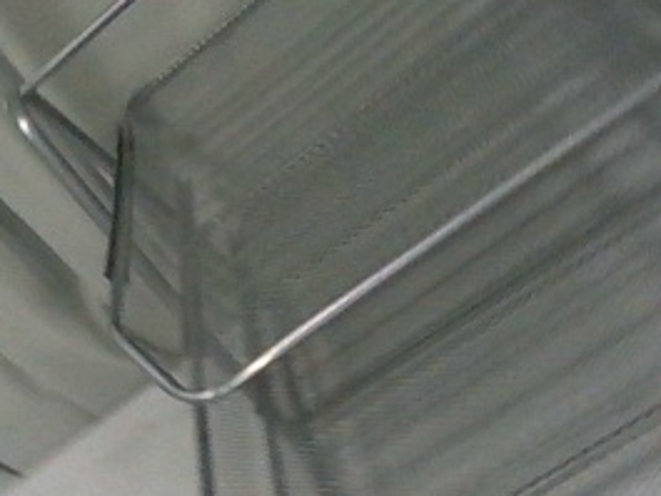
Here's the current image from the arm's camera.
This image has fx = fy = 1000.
Q: Which one is closer to the lens, the spot at pixel (372, 36) or the spot at pixel (527, 397), in this image?
A) the spot at pixel (372, 36) B) the spot at pixel (527, 397)
A: B) the spot at pixel (527, 397)
Q: Which one is closer to the lens, the spot at pixel (455, 347) or the spot at pixel (263, 100), in this image?
A) the spot at pixel (263, 100) B) the spot at pixel (455, 347)
A: B) the spot at pixel (455, 347)
Q: Which one is closer to the lens, the spot at pixel (637, 335) or the spot at pixel (3, 414), in this image?
A) the spot at pixel (637, 335) B) the spot at pixel (3, 414)
A: A) the spot at pixel (637, 335)
Q: Is the spot at pixel (510, 479) at less than 0.3 m from the camera?
A) Yes B) No
A: B) No
Q: If you stretched a string from the spot at pixel (263, 100) straight to the spot at pixel (527, 397), how long would it be?
A) 0.492 m B) 0.276 m
A: B) 0.276 m
Q: Next, the distance between the spot at pixel (3, 414) and the spot at pixel (637, 335).
A) 0.485 m B) 0.265 m
A: A) 0.485 m
